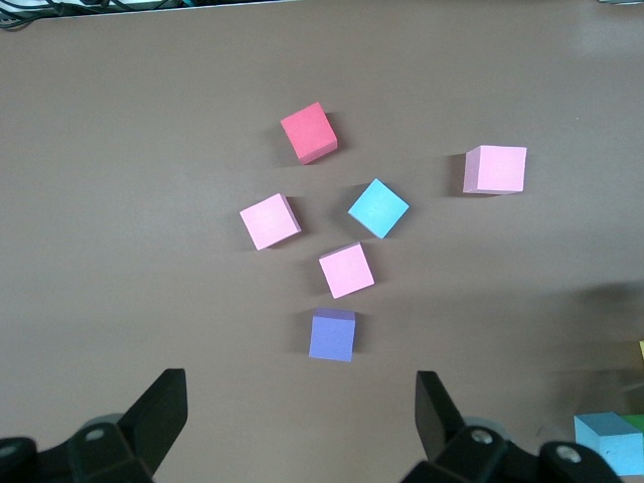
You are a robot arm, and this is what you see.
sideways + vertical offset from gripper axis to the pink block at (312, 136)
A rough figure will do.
left 0.01 m, up 0.18 m
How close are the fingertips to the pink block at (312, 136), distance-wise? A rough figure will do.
approximately 0.43 m
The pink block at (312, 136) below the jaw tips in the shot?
no
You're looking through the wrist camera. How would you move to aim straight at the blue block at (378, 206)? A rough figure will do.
right 0.08 m, up 0.08 m
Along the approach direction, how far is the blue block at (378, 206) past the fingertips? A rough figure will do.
approximately 0.39 m
